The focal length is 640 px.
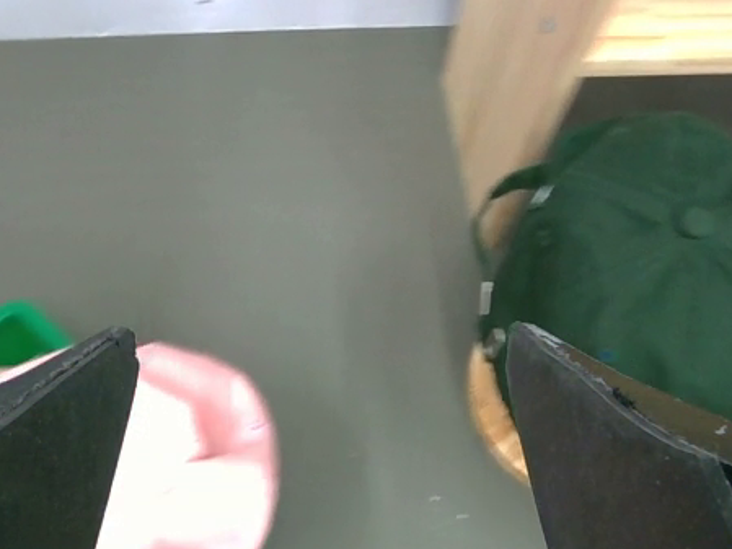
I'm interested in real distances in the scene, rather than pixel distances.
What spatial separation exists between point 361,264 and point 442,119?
18.1cm

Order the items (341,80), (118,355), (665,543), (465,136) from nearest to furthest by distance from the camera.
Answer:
(665,543) → (118,355) → (465,136) → (341,80)

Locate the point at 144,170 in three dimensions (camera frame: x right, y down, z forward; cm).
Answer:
(-20.3, -9.5, 56.5)

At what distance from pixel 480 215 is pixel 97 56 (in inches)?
16.52

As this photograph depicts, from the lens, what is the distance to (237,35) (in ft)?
2.146

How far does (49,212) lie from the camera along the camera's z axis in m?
0.537

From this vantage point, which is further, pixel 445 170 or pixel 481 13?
pixel 445 170

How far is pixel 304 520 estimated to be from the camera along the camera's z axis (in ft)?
1.441

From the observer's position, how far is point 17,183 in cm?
54.8

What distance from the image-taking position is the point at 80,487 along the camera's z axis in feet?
0.368

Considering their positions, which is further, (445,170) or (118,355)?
(445,170)

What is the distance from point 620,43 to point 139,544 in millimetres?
372

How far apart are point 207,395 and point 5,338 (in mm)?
189

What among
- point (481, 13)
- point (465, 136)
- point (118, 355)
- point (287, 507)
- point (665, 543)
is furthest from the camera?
point (465, 136)

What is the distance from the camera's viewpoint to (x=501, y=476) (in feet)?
1.525

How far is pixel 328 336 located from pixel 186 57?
338mm

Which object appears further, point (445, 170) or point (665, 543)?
point (445, 170)

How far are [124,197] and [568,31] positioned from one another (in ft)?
1.259

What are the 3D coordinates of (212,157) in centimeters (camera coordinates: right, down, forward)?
(-14.2, -10.8, 57.7)

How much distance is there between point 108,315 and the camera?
19.55 inches

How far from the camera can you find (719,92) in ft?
2.177

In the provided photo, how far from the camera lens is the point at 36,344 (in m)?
0.435

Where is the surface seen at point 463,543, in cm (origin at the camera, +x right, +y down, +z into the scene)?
(6.6, 18.3, 44.2)
